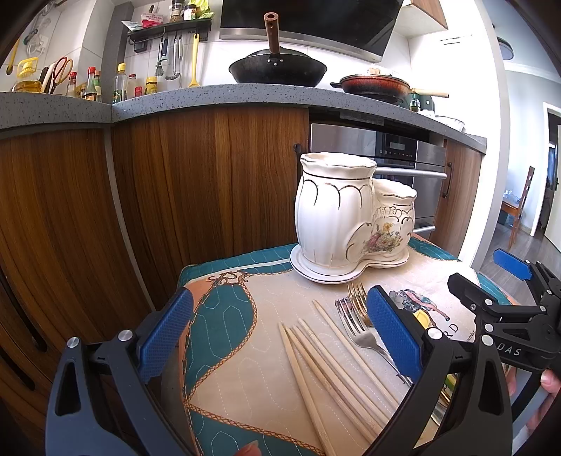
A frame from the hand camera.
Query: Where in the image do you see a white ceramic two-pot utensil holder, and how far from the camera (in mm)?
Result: column 346, row 217, 206mm
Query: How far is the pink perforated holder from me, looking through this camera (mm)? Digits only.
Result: Not in view.
